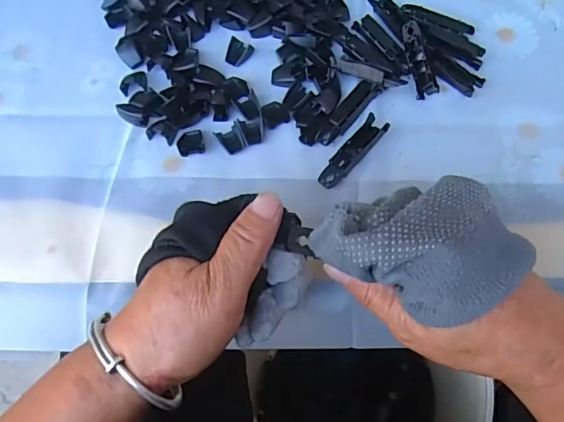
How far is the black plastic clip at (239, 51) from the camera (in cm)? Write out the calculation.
Edge pixels: (243, 42), (232, 65)
Actual span ~ 2.2 cm
Apparent span = sqrt((243 - 232)**2 + (65 - 42)**2) = 25 px
Focal length ~ 490 px
Distance = focal length * actual span / apparent span = 490 * 2.2 / 25 = 43.1 cm
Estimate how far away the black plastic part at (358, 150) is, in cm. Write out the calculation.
Edge pixels: (385, 122), (329, 188)
Actual span ~ 6.4 cm
Apparent span = sqrt((385 - 329)**2 + (188 - 122)**2) = 87 px
Distance = focal length * actual span / apparent span = 490 * 6.4 / 87 = 36.0 cm
